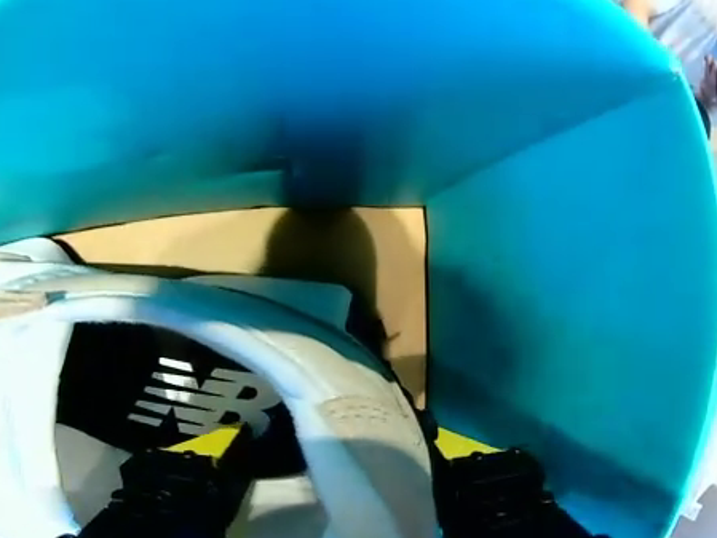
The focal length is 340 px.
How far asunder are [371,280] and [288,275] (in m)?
0.04

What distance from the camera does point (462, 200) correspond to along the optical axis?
126 millimetres

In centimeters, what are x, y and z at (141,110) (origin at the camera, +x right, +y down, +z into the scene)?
(-4.3, -3.4, 5.3)

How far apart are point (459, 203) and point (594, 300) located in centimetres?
7.3

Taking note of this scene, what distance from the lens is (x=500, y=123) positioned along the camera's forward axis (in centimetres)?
7.3

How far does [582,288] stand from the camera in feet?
0.23

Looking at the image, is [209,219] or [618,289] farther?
[209,219]

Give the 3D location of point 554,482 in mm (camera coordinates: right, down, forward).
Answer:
(58, 58, 69)

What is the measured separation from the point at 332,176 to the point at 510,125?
0.200ft

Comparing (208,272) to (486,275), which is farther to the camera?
(208,272)

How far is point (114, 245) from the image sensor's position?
0.427 feet

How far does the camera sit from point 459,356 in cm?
13.2

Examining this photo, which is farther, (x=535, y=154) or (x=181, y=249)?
(x=181, y=249)

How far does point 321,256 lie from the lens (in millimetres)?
152

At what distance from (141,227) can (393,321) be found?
129 millimetres

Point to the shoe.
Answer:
[329,518]

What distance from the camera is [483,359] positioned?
11.5cm

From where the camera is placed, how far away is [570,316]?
7.3 centimetres
